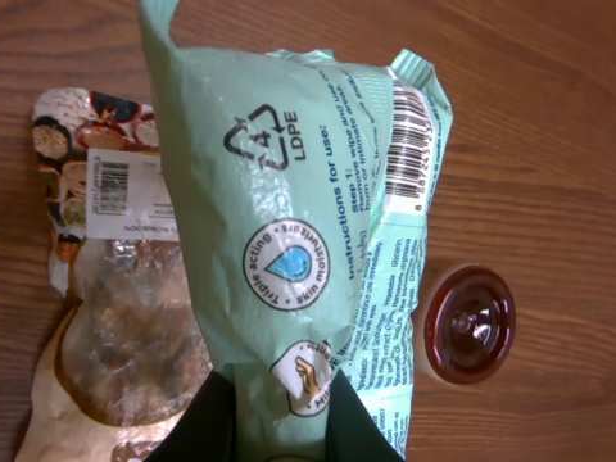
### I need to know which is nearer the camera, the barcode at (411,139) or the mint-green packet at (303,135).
mint-green packet

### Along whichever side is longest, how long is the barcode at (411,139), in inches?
1.2

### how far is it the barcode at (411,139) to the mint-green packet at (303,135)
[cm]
4.3

